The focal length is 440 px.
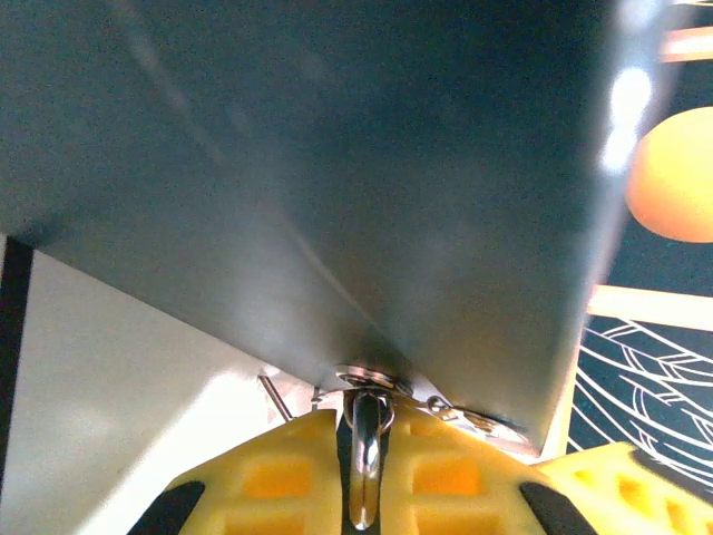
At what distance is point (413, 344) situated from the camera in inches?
2.51

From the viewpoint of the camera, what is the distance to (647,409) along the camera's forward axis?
57.2 centimetres

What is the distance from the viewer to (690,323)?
1.837ft

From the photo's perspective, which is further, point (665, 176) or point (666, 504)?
point (665, 176)

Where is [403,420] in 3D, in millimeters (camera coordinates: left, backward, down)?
(-9, -83, 29)

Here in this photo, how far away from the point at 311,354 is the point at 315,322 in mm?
19

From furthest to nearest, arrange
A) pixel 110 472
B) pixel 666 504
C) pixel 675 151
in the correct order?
pixel 675 151 > pixel 666 504 > pixel 110 472

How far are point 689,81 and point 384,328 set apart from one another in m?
0.721

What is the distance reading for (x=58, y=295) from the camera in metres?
0.071

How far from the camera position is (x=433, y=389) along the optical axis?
8.2 cm

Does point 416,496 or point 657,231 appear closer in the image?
point 416,496

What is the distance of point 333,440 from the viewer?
2.92 inches

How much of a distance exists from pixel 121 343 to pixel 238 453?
0.032m

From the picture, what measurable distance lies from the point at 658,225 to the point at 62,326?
68.3 cm

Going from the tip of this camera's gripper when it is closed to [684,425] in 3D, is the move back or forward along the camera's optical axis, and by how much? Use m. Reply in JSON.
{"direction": "forward", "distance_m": 0.462}

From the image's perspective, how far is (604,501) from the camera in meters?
0.104

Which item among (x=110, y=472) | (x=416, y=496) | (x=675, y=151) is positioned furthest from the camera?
(x=675, y=151)

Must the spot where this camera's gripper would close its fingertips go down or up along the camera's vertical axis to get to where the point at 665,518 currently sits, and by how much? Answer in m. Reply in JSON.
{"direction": "down", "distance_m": 0.027}

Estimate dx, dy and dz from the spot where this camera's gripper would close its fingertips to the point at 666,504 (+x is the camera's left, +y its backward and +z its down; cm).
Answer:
(-7.7, -1.6, 2.5)

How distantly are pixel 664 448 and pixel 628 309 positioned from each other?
182 millimetres

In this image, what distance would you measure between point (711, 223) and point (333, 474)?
678 mm

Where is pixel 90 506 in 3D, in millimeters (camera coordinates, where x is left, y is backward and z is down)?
(49, -81, 44)

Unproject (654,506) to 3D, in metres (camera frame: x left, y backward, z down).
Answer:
(-0.074, -0.108, 0.059)

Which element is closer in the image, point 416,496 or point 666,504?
point 416,496

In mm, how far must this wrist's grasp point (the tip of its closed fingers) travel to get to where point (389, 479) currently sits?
31

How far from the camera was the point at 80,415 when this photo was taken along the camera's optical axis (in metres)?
0.077

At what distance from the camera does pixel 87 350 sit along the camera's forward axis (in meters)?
0.077
